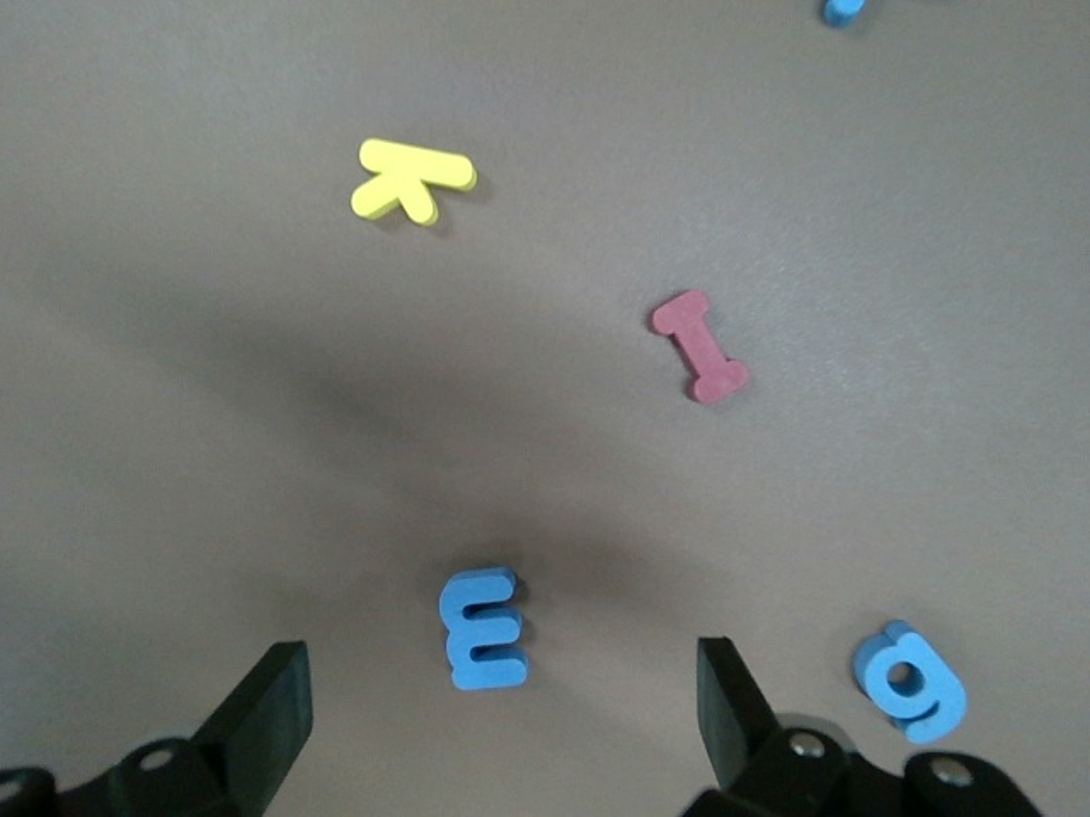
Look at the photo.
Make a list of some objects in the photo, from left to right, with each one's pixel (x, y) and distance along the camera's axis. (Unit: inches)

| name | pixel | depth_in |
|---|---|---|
| yellow letter k | [404, 172] | 7.4 |
| blue plastic piece | [481, 628] | 7.9 |
| blue plastic piece | [930, 703] | 7.6 |

